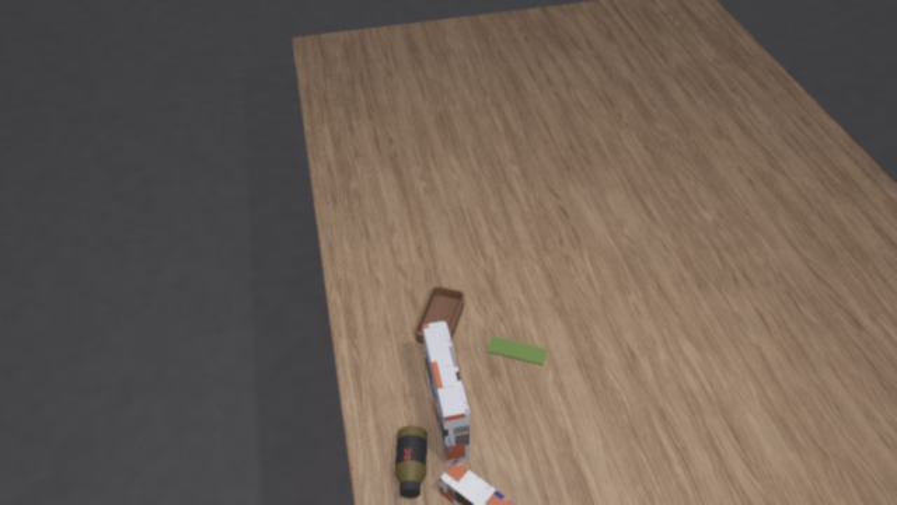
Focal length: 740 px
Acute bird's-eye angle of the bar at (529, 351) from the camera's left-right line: 17 degrees
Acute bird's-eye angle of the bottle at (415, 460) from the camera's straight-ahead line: 1 degree
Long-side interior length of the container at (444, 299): 11 cm
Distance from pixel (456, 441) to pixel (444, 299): 32 cm
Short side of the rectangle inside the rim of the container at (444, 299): 5 cm
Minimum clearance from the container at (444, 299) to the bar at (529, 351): 6 cm
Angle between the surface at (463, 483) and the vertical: 89 degrees
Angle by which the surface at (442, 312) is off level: 0 degrees
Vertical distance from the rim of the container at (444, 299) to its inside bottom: 2 cm
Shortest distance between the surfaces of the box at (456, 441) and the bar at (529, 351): 8 cm
